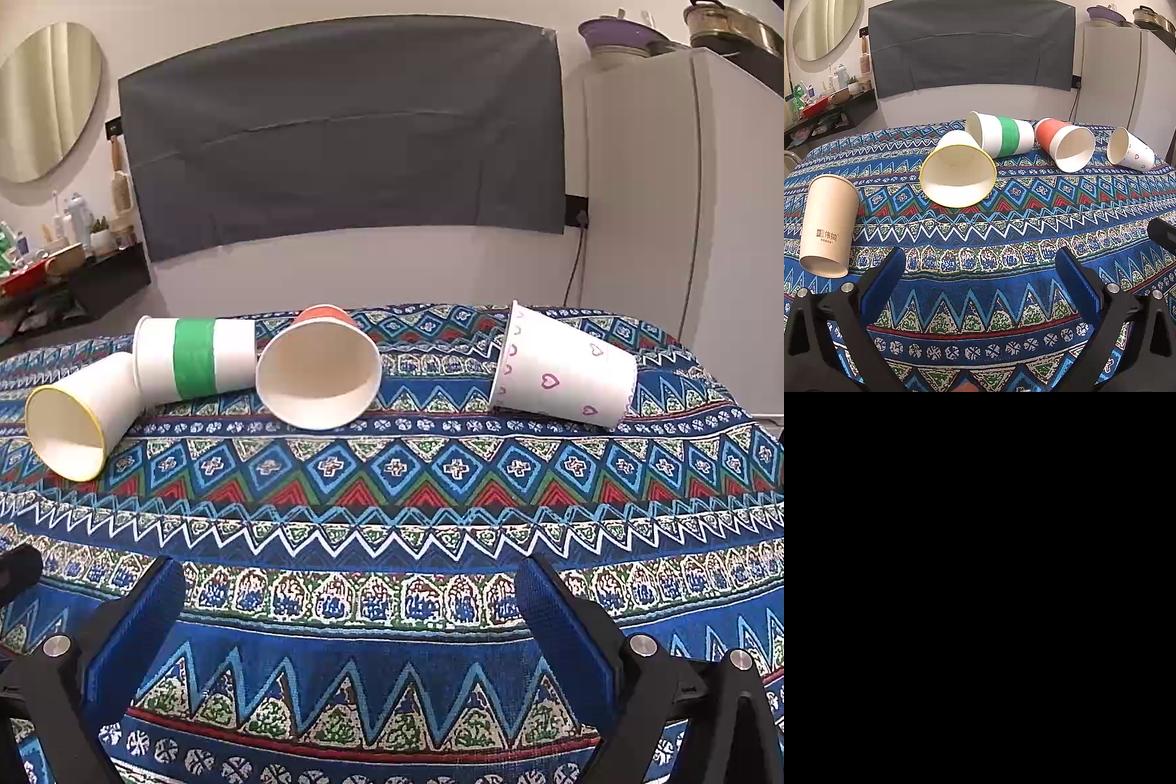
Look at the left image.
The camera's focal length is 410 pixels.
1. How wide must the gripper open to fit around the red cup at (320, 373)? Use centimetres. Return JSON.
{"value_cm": 7.7}
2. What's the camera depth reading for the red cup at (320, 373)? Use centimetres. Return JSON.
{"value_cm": 26.3}
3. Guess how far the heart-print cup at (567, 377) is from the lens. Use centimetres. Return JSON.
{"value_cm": 21.6}
